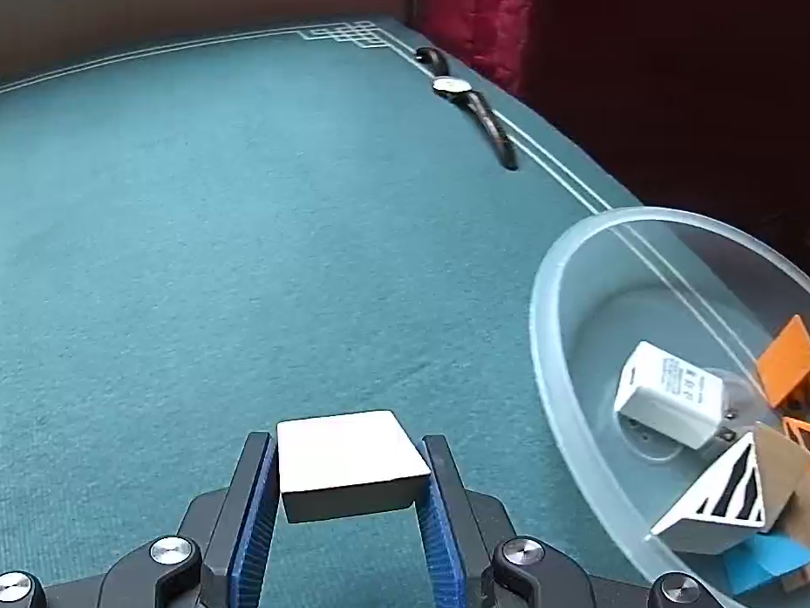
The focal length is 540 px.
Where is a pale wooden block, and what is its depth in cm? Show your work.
Pixel: (343, 463)
Edges: (279, 473), (421, 457)
Apparent size = √((421 - 279)² + (473 - 457)²) = 143 px
Actual size ≈ 3.1 cm
Depth = focal length · actual size / apparent size = 540 · 3.1 / 143 = 11.7 cm
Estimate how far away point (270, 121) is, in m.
0.34
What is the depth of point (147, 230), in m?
0.26
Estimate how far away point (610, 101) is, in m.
0.43
